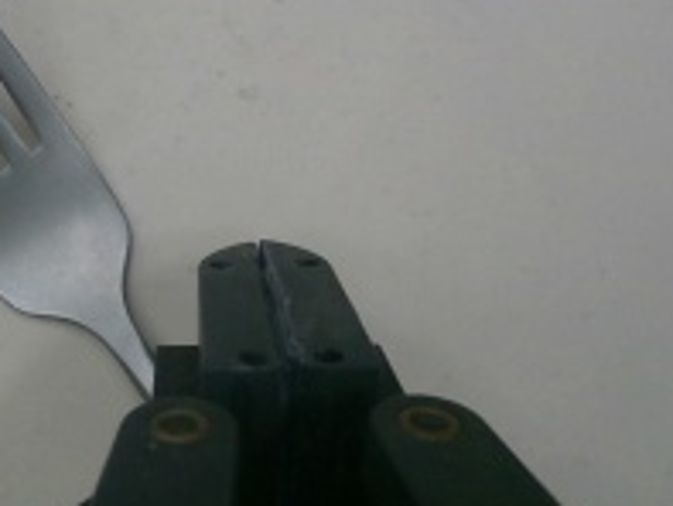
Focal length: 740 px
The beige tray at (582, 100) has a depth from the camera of 14 centimetres.
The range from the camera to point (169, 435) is 7 centimetres.
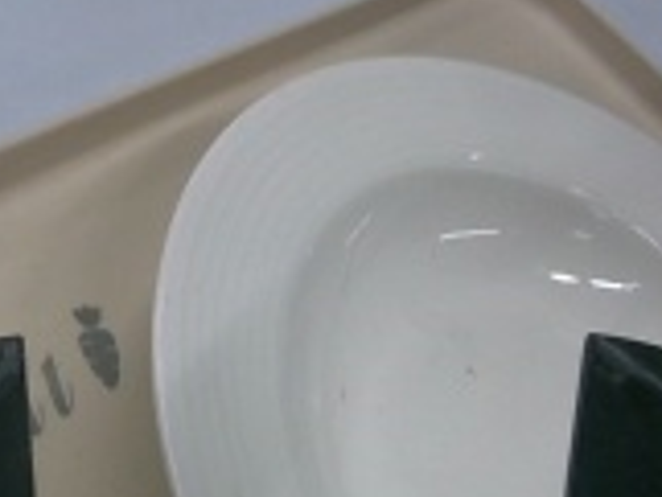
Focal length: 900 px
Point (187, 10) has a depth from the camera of 28 centimetres.
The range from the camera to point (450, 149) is 24 centimetres.
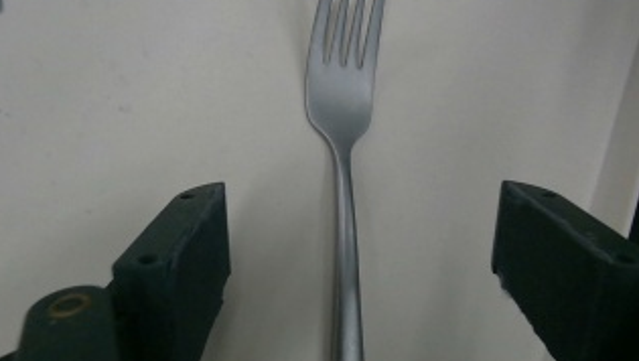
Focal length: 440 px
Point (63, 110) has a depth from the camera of 12 centimetres.
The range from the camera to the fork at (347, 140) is 15 centimetres.
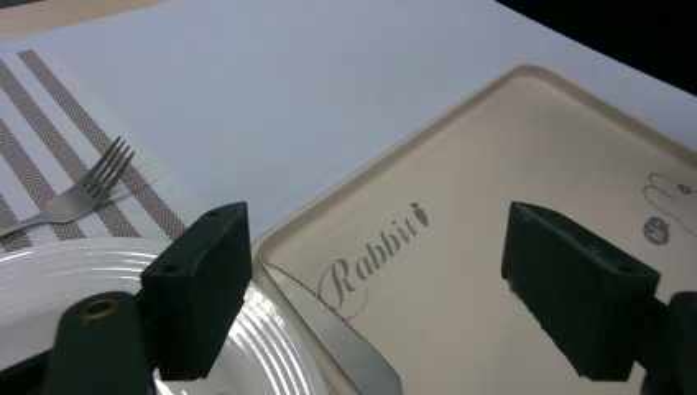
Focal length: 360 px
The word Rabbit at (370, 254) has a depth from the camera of 23 centimetres.
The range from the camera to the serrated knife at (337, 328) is 19 centimetres.
